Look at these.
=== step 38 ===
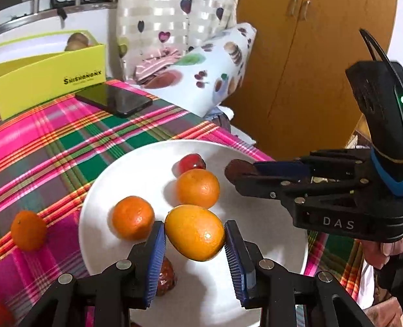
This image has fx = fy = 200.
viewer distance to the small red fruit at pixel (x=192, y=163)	20.2 cm
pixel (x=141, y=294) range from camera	6.1 cm
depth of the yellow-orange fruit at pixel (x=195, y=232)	10.4 cm
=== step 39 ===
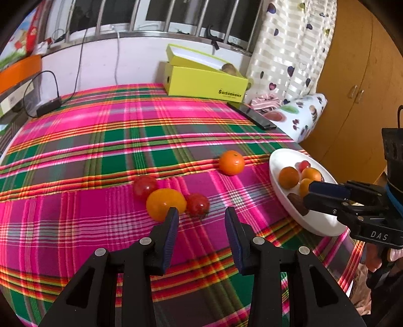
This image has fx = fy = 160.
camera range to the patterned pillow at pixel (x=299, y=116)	54.5 cm
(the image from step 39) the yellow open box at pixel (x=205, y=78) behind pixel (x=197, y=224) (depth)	25.4 cm
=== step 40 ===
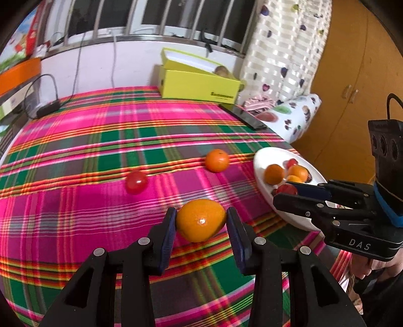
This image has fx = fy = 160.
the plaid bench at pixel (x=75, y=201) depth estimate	14.6 cm
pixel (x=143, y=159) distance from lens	22.8 cm
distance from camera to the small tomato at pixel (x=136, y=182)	17.0 cm
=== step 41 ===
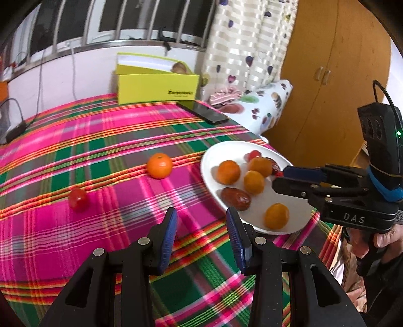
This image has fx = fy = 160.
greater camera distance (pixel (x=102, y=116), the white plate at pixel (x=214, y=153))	Pixel (x=102, y=116)
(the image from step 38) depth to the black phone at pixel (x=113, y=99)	32.0 cm
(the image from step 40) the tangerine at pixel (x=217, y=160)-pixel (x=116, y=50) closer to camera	The tangerine at pixel (x=217, y=160)
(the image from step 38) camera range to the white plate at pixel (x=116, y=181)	17.5 cm
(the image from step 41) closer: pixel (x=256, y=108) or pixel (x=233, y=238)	Pixel (x=233, y=238)
